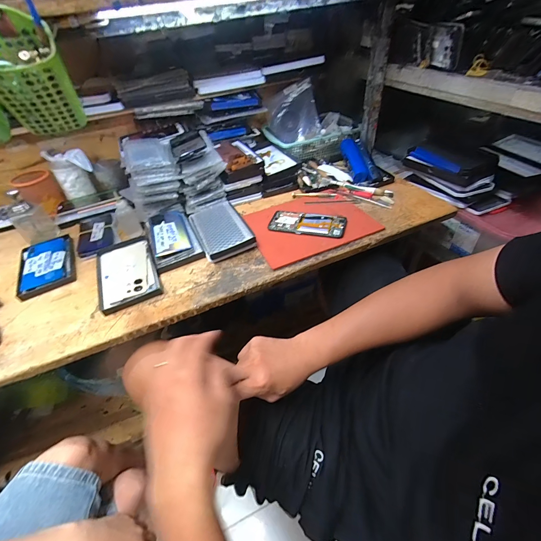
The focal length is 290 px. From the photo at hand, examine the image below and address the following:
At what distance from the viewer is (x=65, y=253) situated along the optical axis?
604mm

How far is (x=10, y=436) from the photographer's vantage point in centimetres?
87.2

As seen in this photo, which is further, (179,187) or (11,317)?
(179,187)

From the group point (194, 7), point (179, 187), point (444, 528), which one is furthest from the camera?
point (179, 187)

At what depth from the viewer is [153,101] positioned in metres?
0.679

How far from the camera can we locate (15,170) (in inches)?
27.49

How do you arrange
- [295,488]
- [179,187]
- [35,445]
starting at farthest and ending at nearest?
1. [35,445]
2. [179,187]
3. [295,488]

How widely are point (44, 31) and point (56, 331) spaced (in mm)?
423

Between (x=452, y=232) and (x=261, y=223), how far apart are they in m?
0.458

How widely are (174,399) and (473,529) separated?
24.7 centimetres

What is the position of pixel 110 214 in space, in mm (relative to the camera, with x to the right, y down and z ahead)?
(-394, -136, 704)

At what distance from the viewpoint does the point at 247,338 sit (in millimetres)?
1092

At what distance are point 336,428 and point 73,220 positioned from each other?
2.373ft

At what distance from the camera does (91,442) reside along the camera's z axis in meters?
0.481

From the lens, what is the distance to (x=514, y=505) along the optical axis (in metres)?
0.187

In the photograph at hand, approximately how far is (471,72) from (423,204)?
0.239 metres

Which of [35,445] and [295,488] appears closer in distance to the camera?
[295,488]

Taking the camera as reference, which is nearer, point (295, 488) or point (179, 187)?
point (295, 488)

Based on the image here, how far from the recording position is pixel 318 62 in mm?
733

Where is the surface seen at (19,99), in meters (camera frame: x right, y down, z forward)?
(-0.334, -0.227, 0.381)

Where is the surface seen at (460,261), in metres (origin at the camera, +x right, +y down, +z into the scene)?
(0.265, -0.013, 0.400)

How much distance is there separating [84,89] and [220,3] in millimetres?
448

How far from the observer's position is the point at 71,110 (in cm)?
42.1
